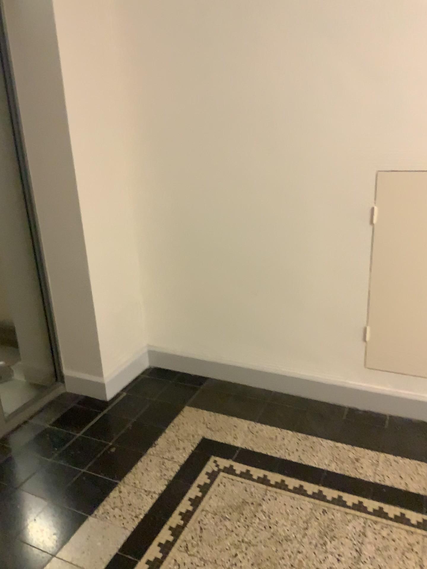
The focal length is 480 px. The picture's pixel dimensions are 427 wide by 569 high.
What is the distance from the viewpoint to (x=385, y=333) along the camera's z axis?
2.33 m

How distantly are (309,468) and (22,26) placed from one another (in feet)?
7.98

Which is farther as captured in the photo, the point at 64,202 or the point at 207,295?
the point at 207,295

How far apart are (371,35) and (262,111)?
1.84ft

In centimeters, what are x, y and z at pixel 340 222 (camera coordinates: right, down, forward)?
(61, -27, 228)

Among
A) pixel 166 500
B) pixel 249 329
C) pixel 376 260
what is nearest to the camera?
pixel 166 500

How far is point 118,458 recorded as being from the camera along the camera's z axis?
88.4 inches

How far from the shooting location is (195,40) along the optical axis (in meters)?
2.34

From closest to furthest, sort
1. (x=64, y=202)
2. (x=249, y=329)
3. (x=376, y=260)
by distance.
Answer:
(x=376, y=260), (x=64, y=202), (x=249, y=329)

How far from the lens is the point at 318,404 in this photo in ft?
8.41

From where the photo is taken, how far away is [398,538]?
175cm

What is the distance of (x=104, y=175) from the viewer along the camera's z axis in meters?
2.47

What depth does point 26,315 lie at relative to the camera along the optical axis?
285cm

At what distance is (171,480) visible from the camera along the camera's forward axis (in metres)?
2.08

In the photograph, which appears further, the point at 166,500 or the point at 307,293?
the point at 307,293

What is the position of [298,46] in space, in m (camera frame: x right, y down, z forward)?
(0.38, -1.04, 2.13)

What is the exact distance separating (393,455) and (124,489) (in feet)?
3.97

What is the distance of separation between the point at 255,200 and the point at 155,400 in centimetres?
125

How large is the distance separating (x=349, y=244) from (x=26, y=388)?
208cm

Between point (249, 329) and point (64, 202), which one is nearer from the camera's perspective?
point (64, 202)

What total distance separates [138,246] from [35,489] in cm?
136

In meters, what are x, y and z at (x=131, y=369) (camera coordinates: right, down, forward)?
(-0.49, 0.55, 2.86)

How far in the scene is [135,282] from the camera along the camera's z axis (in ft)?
9.19
